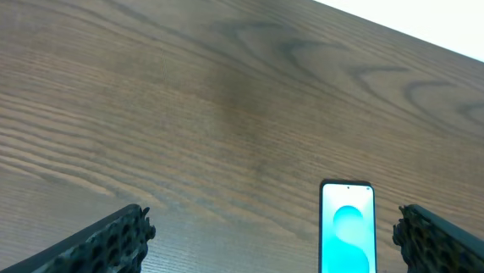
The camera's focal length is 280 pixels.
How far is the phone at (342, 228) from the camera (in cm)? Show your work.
Physical span: about 7.6 cm
Opposite edges: (319, 228), (375, 228)
Span in pixels = 375 - 319 = 56 px
Distance from the camera = focal length * physical span / span in pixels = 280 * 7.6 / 56 = 38.0 cm
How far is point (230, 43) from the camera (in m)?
0.39
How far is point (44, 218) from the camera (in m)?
0.29
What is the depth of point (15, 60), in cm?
32.5
